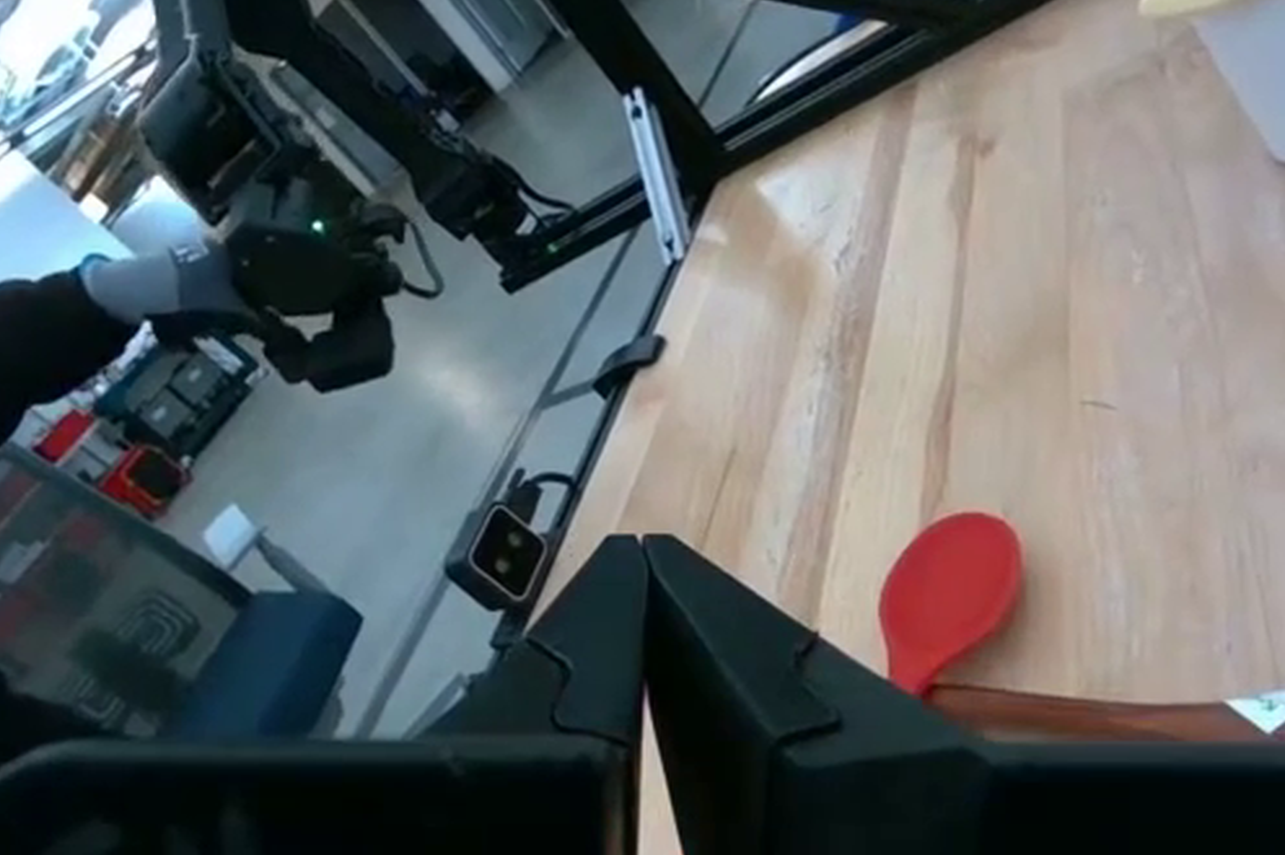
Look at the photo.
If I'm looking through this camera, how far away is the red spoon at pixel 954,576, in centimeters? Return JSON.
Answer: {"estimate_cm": 28.6}
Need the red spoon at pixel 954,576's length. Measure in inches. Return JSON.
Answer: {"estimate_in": 2.3}
